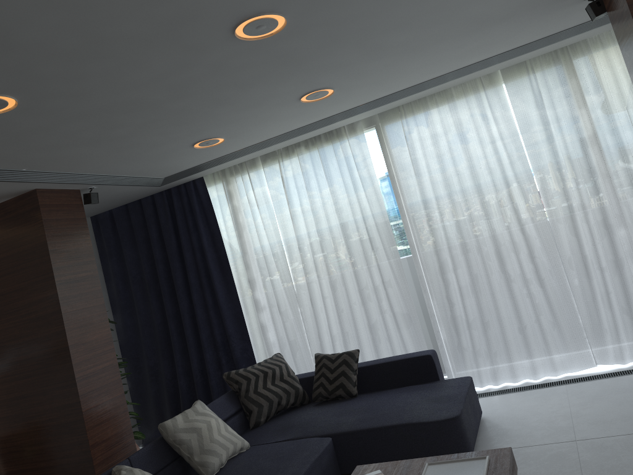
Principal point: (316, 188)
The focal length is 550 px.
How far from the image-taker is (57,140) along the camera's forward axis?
11.0 feet

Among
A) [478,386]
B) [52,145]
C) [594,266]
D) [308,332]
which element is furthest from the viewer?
[308,332]

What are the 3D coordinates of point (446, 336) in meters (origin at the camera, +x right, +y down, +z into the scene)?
(1.14, 1.29, 4.77)

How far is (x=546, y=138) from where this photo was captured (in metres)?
4.46

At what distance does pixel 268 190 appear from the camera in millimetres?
5499

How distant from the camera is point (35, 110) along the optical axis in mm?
2816

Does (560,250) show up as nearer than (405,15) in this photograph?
No

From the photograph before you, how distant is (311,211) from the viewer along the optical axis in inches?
211

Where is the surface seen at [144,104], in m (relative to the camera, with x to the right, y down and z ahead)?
(-1.00, -0.49, 3.16)

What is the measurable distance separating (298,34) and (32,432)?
3783mm

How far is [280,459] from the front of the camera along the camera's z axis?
3.36 meters

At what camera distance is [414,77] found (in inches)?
162

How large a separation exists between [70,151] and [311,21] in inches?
78.1

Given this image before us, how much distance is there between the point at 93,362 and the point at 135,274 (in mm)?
1681

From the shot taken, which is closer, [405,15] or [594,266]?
[405,15]

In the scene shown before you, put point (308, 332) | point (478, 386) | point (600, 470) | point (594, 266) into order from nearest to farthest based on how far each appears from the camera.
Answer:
point (600, 470), point (594, 266), point (478, 386), point (308, 332)

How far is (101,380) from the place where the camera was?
14.4ft

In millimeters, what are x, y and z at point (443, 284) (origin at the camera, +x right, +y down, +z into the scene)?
(1105, 830, 4748)

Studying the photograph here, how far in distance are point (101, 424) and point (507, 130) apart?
4045mm

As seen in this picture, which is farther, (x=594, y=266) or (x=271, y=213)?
(x=271, y=213)

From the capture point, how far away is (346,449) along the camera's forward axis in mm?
3580

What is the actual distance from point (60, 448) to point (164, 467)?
1.32 meters

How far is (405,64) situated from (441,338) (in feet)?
8.34
